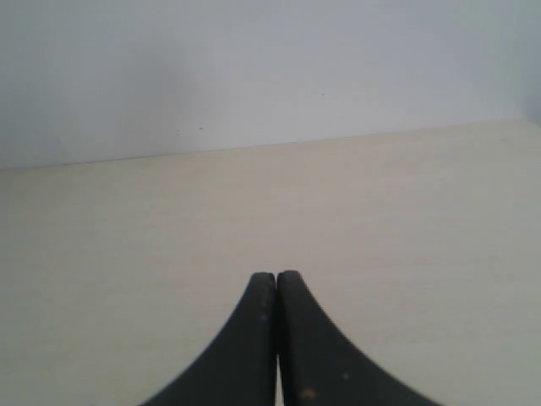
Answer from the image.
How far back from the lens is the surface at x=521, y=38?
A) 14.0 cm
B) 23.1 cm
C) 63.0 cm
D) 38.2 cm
C

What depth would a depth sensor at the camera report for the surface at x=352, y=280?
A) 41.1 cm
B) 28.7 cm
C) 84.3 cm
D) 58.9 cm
A

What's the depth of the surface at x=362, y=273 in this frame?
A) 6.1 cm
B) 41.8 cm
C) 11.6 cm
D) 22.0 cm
B

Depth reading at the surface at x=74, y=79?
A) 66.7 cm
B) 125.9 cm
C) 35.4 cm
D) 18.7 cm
A

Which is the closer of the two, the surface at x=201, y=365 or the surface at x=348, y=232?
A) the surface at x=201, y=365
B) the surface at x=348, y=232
A

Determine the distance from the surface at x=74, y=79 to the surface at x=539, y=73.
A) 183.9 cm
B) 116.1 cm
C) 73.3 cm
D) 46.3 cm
C

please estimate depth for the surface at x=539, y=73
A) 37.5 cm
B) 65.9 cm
B

